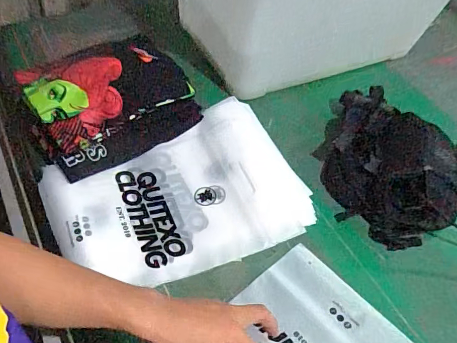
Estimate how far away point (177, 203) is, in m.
0.60
